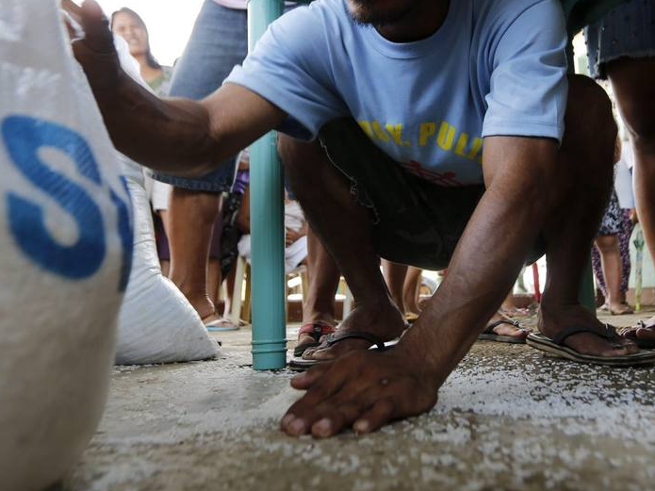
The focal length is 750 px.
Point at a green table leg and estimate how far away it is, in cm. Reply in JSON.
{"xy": [268, 194], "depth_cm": 128.2}
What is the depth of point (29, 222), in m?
0.504
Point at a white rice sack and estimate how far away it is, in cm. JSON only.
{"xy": [155, 300], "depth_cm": 130.4}
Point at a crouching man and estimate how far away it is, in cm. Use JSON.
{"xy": [400, 119], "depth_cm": 116.7}
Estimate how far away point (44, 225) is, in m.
0.512
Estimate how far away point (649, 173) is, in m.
1.488
